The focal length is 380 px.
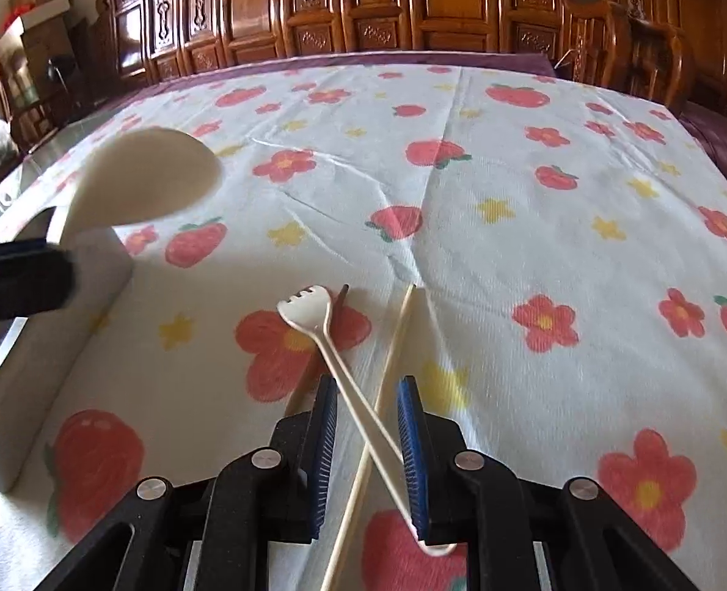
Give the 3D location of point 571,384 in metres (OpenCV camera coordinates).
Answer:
(0.094, 0.040, 0.149)

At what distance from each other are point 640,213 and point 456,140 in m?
0.167

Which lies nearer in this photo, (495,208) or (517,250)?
(517,250)

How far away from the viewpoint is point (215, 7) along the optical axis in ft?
3.370

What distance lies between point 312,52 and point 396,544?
1.332 m

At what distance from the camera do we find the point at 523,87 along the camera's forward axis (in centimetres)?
39.5

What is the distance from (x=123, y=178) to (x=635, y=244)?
10.76 inches

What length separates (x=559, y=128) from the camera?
1.021 ft

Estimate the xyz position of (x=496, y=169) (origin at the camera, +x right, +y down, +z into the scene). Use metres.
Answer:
(0.102, -0.097, 0.265)

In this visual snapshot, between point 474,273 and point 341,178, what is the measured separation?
5.31 inches

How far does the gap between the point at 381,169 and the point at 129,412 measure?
9.38 inches

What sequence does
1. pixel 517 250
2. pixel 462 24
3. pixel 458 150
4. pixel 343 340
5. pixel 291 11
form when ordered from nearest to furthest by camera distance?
pixel 343 340, pixel 517 250, pixel 458 150, pixel 462 24, pixel 291 11

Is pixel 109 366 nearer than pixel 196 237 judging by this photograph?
Yes

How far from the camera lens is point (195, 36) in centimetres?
111.8

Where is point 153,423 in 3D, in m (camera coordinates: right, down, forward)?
(-0.104, 0.063, 0.158)

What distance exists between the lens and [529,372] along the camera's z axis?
0.156 metres

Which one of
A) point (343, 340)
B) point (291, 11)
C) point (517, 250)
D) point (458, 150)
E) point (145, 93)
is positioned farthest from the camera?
point (145, 93)

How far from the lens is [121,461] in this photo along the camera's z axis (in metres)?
0.145

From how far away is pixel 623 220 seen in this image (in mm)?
215

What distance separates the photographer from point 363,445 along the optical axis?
0.474 feet

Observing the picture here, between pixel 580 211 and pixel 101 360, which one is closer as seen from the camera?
pixel 101 360

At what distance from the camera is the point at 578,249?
202 mm

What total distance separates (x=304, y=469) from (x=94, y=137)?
29.82 inches
